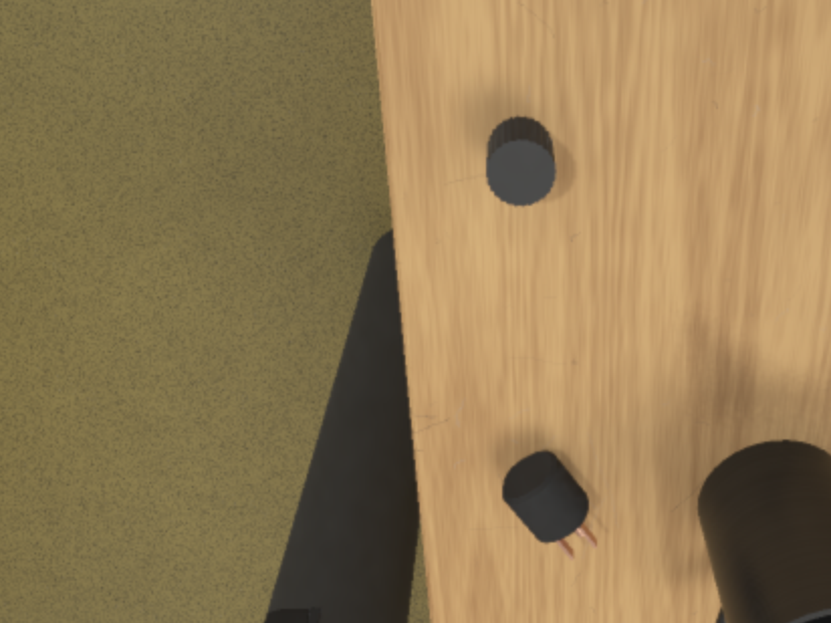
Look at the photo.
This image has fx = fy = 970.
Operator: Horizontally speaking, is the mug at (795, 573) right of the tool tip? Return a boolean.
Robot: True
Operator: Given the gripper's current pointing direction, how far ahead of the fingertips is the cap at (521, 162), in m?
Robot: 0.247 m
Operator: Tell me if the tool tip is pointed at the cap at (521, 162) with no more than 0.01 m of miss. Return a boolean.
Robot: False
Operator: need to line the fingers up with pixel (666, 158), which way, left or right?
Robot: Right
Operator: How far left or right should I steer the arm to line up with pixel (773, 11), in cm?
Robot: Right 8.1 cm
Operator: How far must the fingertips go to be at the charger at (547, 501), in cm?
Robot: 30.6 cm
